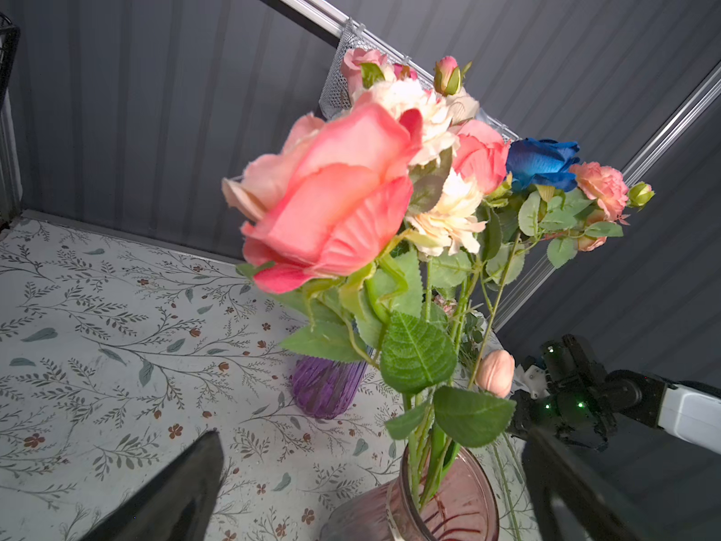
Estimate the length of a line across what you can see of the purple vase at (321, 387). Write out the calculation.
Actual size ≈ 9.8 cm
Endpoints: (292, 385), (356, 391)
Size in pixels = √((356 - 292)² + (391 - 385)²) = 64 px
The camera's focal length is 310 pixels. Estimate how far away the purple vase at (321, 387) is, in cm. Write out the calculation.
Distance from the camera = focal length × actual size / size in pixels = 310 × 9.8 / 64 = 47.5 cm
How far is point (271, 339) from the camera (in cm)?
55.8
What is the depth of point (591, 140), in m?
0.715
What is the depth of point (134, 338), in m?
0.447
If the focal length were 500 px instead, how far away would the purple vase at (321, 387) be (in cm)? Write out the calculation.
Distance from the camera = focal length × actual size / size in pixels = 500 × 9.8 / 64 = 76.6 cm
